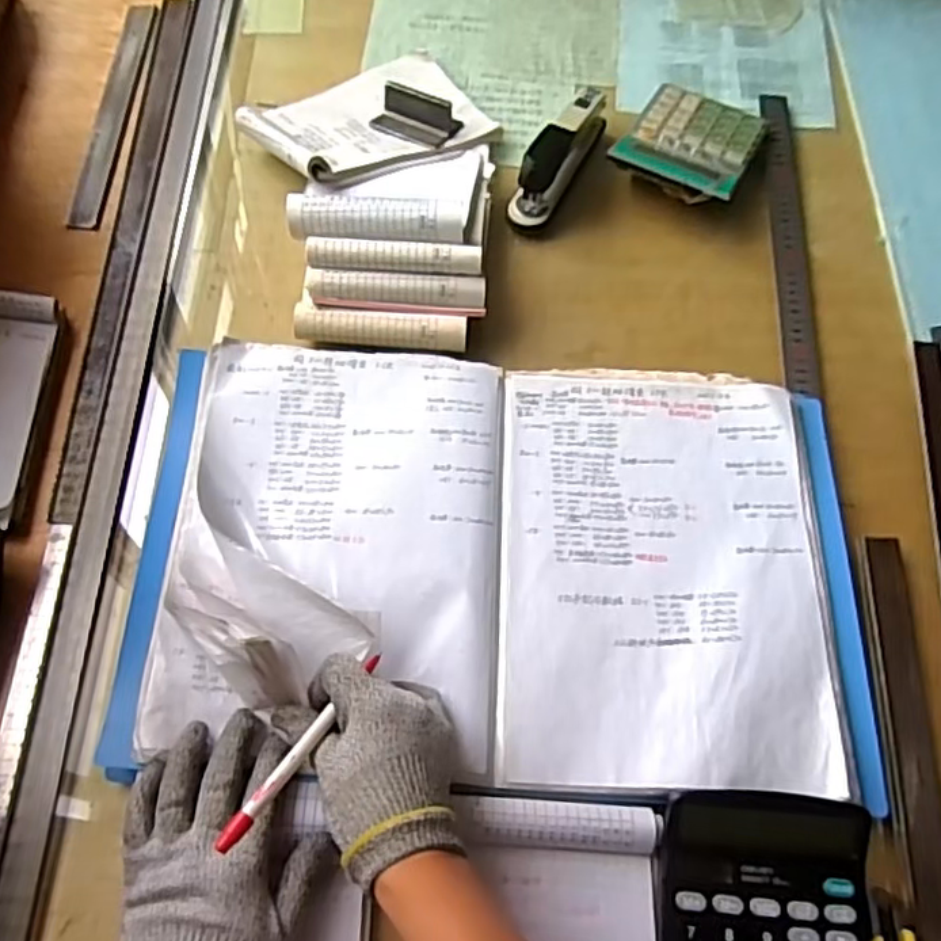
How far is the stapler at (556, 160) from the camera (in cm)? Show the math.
Edges: (598, 89), (513, 228)
Real size across the line of sight ≈ 14.2 cm
Apparent size = √((598 − 513)² + (228 − 89)²) = 163 px
Focal length ≈ 780 px
Depth = focal length × real size / apparent size = 780 × 14.2 / 163 = 68.0 cm
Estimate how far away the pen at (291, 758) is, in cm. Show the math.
Edges: (379, 656), (216, 852)
Real size across the line of sight ≈ 14.3 cm
Apparent size = √((379 − 216)² + (852 − 656)²) = 255 px
Depth = focal length × real size / apparent size = 780 × 14.3 / 255 = 43.7 cm
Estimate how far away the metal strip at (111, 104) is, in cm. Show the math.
Edges: (146, 5), (80, 232)
Real size across the line of sight ≈ 22.3 cm
Apparent size = √((146 − 80)² + (232 − 5)²) = 236 px
Depth = focal length × real size / apparent size = 780 × 22.3 / 236 = 73.7 cm
